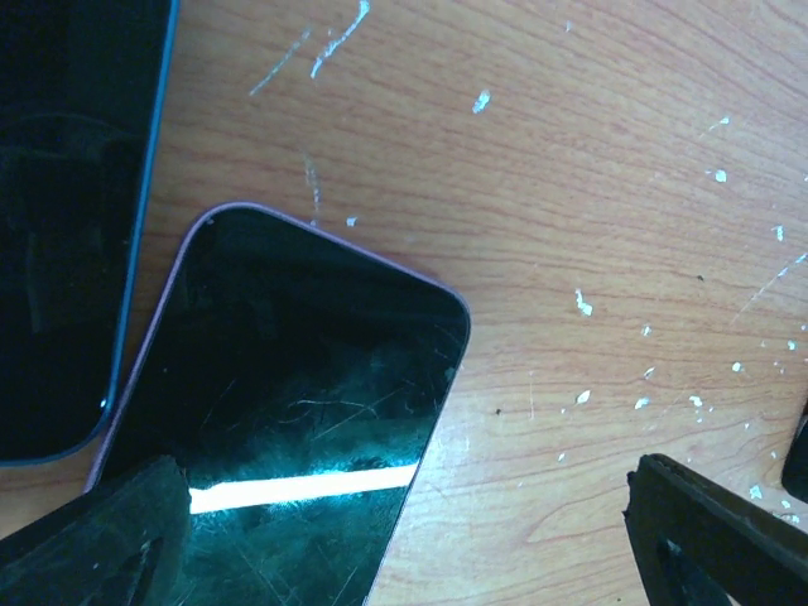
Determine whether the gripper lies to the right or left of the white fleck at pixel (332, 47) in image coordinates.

right

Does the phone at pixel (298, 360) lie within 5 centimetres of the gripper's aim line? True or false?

true

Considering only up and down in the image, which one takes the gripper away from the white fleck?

down

